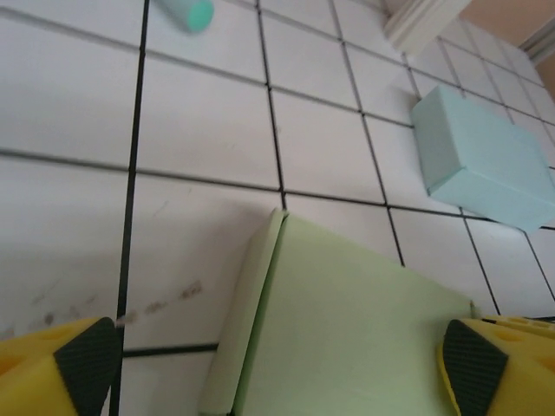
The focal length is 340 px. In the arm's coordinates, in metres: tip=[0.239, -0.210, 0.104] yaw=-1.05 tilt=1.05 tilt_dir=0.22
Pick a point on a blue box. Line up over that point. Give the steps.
Blue box: pixel (484, 166)
Where the gripper would land: (187, 364)
Offset right in the image ≈ 0.233 m
Offset up in the image ≈ 0.169 m
Image right, in the arm's axes = (cos(yaw), sin(yaw)) = (cos(-1.05), sin(-1.05)) = (0.498, -0.867)
Image up, in the arm's axes = (-sin(yaw), cos(yaw)) = (0.867, 0.498)
Move = offset right × image right + offset up × image up = 0.233 × (0.498, -0.867) + 0.169 × (0.867, 0.498) = (0.263, -0.118) m
Target = tip + move = (0.239, -0.210) + (0.263, -0.118) = (0.502, -0.328) m
Length of the move = √(0.263² + (-0.118)²) = 0.288 m
Lined up to begin with (within 0.02 m)? 0.288 ≥ 0.02, so no
